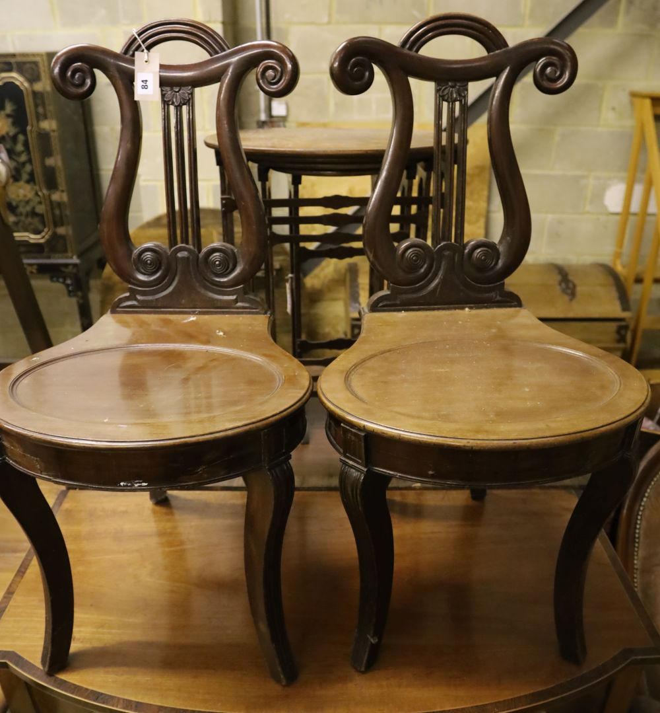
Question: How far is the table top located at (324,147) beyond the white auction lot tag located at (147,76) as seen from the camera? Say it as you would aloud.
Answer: Twenty-seven centimetres.

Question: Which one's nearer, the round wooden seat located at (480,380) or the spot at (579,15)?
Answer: The round wooden seat located at (480,380).

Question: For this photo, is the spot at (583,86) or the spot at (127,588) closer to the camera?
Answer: The spot at (127,588).

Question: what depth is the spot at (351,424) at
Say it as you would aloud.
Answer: One hundred thirty-three centimetres.

